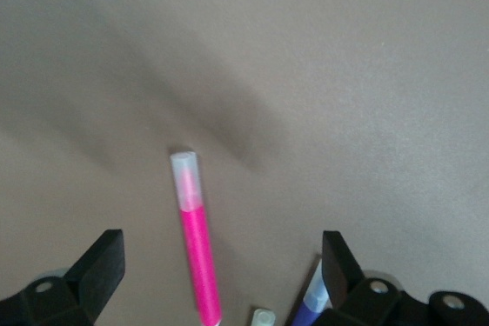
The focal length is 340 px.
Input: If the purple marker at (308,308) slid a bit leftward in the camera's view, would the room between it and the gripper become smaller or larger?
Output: smaller
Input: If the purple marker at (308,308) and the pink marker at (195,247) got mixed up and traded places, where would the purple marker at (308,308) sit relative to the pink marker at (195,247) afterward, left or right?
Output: left
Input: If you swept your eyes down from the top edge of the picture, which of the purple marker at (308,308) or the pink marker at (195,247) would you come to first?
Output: the pink marker
